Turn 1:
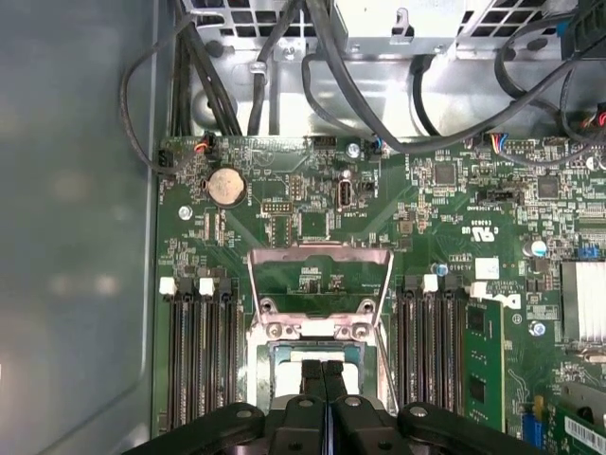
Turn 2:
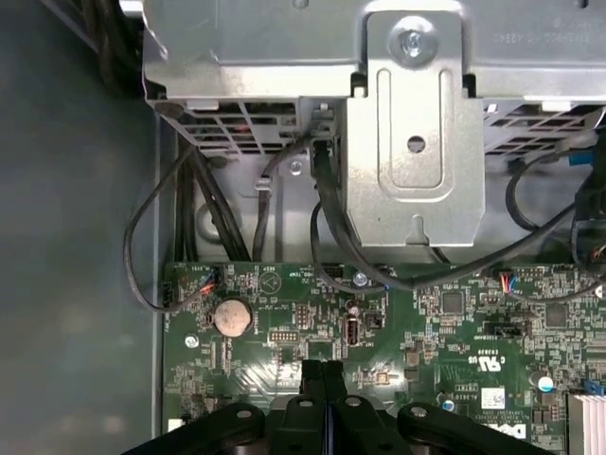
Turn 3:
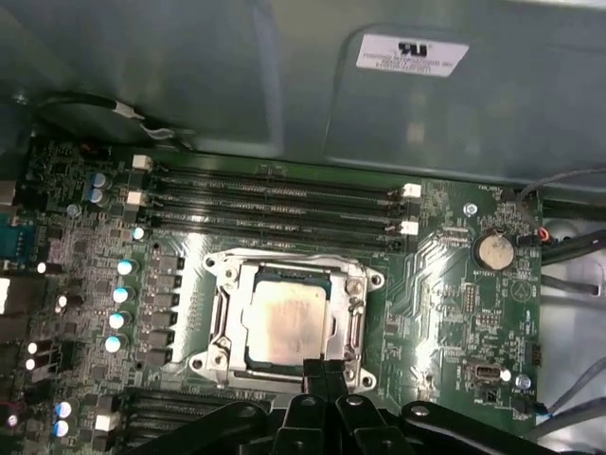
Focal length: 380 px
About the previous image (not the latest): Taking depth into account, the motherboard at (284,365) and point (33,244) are 14 cm apart.
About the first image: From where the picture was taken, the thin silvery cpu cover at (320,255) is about 20 cm away.
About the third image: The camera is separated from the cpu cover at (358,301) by 21 cm.
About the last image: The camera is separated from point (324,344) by 20 cm.
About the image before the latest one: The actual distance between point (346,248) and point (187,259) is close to 11 cm.
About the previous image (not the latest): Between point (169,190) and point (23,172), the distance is 11 cm.
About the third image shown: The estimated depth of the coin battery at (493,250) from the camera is 21 cm.
